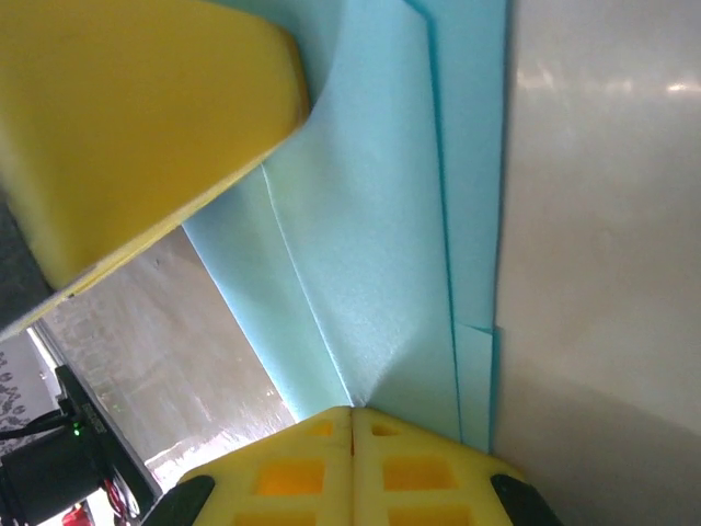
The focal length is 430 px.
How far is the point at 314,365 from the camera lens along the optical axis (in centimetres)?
9.8

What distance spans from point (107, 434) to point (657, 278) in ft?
1.309

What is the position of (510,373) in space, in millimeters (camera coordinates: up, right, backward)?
(-15, 23, -62)

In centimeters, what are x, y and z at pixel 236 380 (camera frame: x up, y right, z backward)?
(-3.5, -3.6, -13.4)

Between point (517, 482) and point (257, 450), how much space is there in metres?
0.041

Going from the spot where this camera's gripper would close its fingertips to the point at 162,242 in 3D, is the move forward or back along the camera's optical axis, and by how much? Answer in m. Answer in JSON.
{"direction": "forward", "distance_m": 0.049}

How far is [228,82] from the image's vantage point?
53 millimetres

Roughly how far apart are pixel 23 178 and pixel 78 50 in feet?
0.045

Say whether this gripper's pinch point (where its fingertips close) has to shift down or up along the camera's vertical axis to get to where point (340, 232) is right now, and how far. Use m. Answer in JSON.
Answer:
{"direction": "up", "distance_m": 0.041}

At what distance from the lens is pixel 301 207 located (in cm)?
8.0

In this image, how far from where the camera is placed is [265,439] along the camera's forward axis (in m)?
0.076

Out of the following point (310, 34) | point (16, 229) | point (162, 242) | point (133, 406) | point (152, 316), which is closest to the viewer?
point (16, 229)

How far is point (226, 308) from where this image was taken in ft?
0.406

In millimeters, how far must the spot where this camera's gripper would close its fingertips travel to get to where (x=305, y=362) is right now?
19

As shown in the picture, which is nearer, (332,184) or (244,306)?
(332,184)

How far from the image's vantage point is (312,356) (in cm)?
9.7

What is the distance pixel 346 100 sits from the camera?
0.210ft

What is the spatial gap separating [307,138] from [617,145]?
0.045 m

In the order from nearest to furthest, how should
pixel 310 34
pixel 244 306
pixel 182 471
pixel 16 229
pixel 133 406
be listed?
pixel 16 229, pixel 310 34, pixel 244 306, pixel 182 471, pixel 133 406

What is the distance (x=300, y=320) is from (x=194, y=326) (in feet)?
0.215

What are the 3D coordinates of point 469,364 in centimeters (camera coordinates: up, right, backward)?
(-1.5, 1.8, -6.7)

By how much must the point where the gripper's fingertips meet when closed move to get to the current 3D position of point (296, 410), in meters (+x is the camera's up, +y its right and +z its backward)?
(-0.002, -0.015, -0.018)

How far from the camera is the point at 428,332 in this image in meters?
0.070

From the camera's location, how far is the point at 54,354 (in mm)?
466

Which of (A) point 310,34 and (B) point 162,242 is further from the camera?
(B) point 162,242

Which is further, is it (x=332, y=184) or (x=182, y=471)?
(x=182, y=471)

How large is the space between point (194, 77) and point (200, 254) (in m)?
0.074
